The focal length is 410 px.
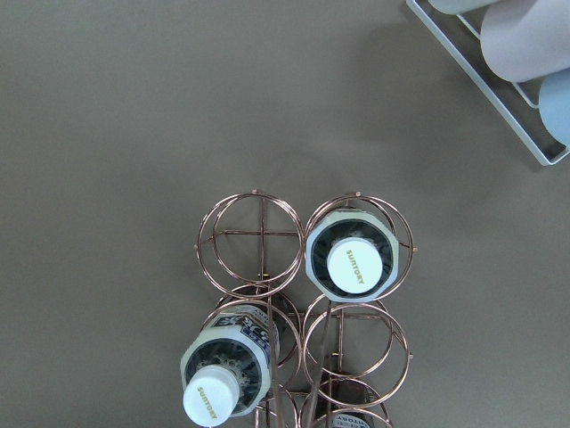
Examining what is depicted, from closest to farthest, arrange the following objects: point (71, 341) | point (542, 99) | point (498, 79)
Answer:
1. point (542, 99)
2. point (498, 79)
3. point (71, 341)

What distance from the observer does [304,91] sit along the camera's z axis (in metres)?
0.441

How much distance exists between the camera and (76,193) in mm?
454

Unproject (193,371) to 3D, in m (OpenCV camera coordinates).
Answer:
(-0.060, 0.101, 0.270)

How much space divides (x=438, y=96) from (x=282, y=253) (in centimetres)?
23.4

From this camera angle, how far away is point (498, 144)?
0.435 m

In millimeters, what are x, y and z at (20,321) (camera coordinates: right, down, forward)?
(-297, 118, 463)

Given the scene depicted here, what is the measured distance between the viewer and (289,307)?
0.450 metres

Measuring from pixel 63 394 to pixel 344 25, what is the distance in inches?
20.04

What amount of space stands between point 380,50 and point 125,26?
27.4cm

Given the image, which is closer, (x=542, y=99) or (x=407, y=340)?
(x=542, y=99)

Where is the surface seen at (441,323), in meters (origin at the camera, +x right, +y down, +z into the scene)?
(0.168, 0.115, 0.446)

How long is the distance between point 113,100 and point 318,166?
23.3 cm

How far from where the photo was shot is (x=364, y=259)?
0.230 m

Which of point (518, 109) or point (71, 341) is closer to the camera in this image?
point (518, 109)

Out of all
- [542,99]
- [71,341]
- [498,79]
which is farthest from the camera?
[71,341]

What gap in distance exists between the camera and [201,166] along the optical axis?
0.448 metres

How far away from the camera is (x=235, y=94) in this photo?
0.444 metres

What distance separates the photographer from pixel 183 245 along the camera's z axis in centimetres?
45.3

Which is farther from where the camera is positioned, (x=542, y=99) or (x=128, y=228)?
(x=128, y=228)

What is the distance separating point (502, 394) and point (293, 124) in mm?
369

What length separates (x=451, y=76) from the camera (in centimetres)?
43.4

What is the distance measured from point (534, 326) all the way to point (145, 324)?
422 millimetres
